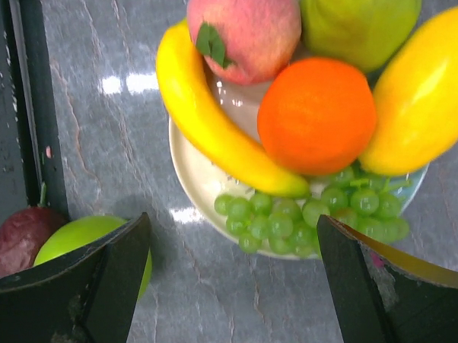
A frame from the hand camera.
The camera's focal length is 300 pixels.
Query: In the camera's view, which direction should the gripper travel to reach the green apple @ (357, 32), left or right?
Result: right
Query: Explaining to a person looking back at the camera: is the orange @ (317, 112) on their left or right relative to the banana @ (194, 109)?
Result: left
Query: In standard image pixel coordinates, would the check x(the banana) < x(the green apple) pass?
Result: yes
